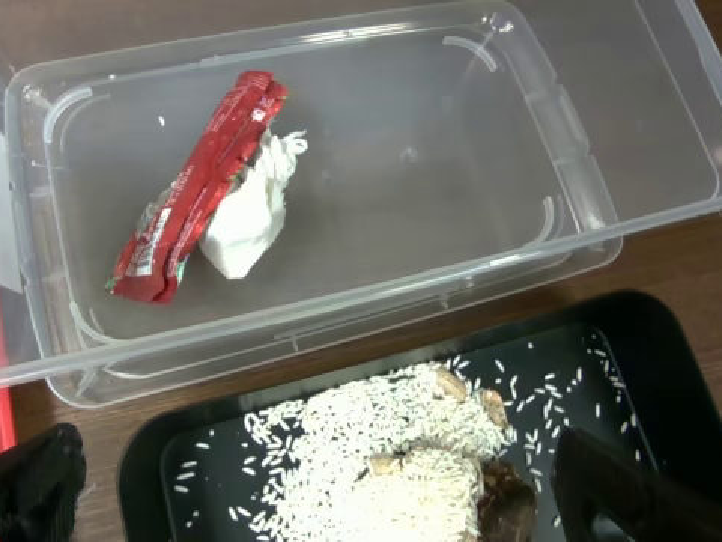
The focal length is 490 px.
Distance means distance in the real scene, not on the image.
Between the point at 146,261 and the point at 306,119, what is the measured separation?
129 millimetres

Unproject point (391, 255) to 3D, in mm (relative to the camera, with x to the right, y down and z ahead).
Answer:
(16, -9, 270)

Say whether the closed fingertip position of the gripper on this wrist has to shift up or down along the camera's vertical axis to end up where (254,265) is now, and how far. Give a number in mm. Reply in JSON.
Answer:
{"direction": "up", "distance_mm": 37}

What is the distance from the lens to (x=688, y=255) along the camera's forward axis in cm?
31.1

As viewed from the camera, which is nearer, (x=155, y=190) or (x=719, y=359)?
(x=155, y=190)

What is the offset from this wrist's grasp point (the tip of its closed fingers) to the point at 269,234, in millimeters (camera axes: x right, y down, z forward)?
(-34, -52, 130)

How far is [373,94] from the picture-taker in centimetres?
29.5

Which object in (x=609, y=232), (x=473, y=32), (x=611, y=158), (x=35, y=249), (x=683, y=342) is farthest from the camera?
(x=473, y=32)

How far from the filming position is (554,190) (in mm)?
300

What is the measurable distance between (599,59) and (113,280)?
0.271 m

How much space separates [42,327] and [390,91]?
0.229 m

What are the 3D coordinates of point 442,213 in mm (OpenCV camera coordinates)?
(46, -33, 283)

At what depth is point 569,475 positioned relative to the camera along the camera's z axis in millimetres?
93

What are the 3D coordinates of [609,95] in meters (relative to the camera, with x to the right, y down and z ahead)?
(0.130, -0.092, 0.266)

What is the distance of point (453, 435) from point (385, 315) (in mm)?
68

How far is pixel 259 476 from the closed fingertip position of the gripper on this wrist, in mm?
151

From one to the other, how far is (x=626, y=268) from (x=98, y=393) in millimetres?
295

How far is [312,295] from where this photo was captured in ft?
0.834

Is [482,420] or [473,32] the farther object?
[473,32]

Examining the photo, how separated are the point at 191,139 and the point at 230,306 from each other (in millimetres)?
97

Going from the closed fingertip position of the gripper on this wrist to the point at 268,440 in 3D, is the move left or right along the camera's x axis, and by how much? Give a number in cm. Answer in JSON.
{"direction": "left", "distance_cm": 3.6}

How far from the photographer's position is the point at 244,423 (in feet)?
0.756

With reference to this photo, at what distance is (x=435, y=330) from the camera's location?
26.2 centimetres

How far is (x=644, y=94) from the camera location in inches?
9.55

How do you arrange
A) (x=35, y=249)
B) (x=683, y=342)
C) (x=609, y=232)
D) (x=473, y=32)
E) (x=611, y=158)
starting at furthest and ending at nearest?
(x=473, y=32)
(x=611, y=158)
(x=683, y=342)
(x=35, y=249)
(x=609, y=232)

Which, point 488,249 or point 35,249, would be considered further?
point 488,249

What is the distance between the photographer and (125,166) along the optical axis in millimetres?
250
